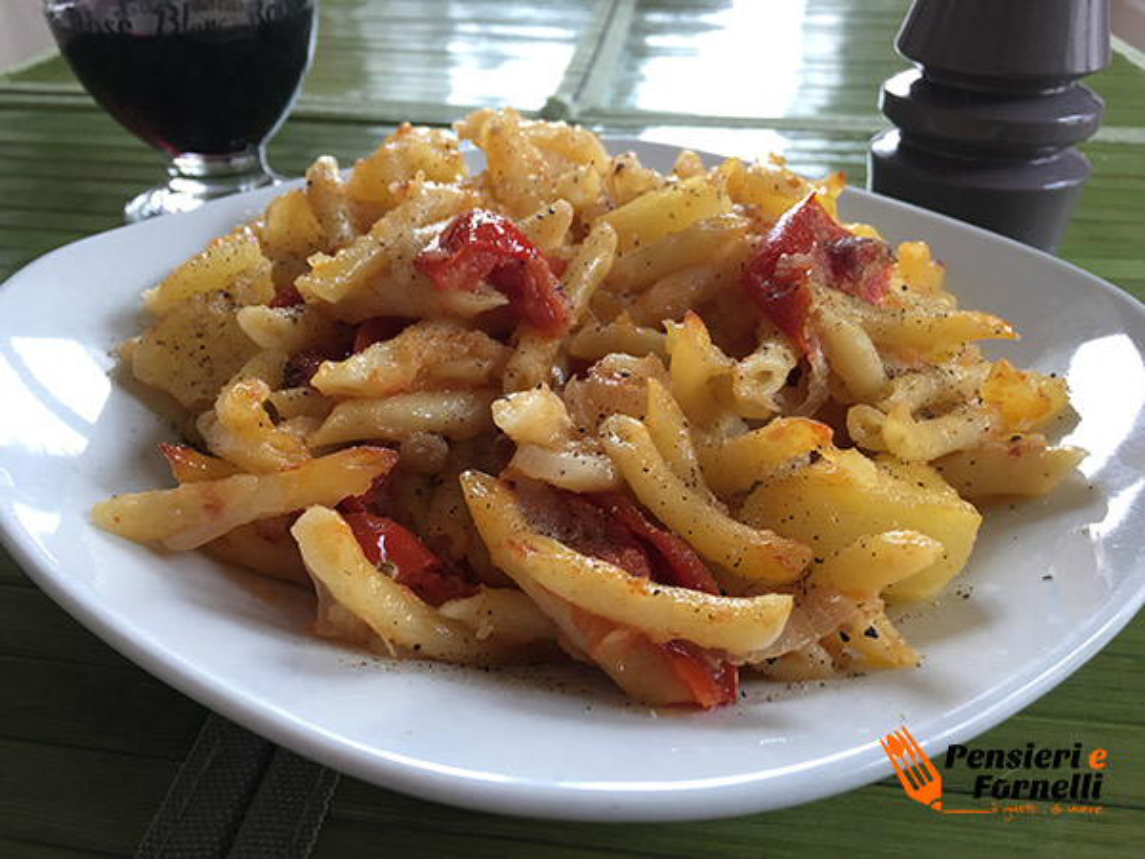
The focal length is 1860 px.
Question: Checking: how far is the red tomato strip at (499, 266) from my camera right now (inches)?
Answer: 16 in.

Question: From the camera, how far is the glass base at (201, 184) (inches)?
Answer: 24 in.

